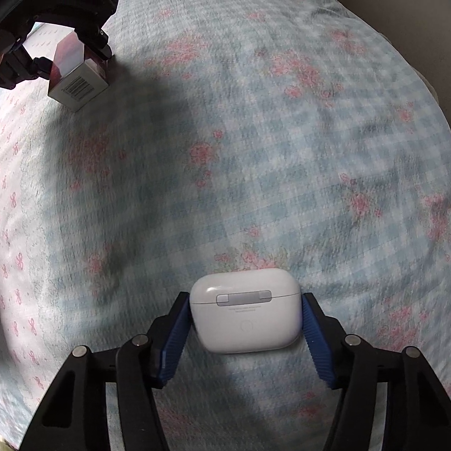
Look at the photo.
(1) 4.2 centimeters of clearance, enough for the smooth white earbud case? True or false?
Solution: False.
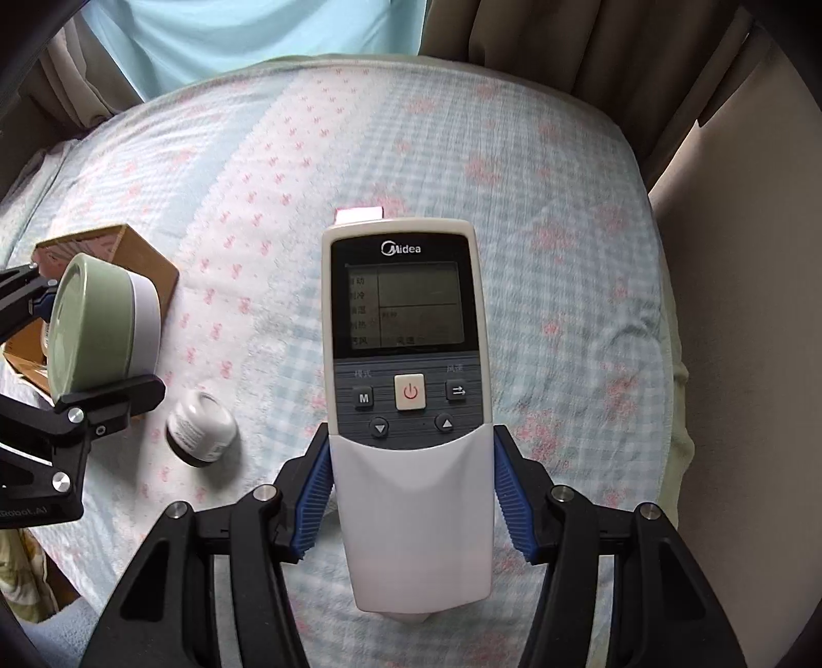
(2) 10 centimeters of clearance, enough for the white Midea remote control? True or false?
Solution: True.
